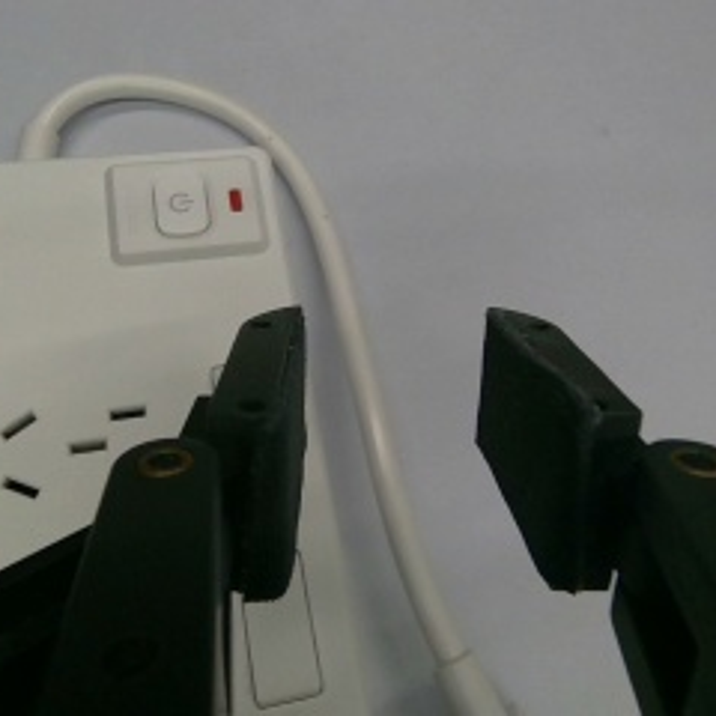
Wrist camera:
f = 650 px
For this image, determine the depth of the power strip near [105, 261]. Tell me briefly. From where the picture was taken, the power strip near [105, 261] is about 15.8 centimetres away.
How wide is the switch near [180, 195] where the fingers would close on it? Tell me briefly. Width-wise, the switch near [180, 195] comes in at 1.3 centimetres.
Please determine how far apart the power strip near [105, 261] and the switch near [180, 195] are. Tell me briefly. The distance separating the power strip near [105, 261] and the switch near [180, 195] is roughly 2.5 centimetres.
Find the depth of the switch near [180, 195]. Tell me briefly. From the lens, the switch near [180, 195] is about 16.4 centimetres away.
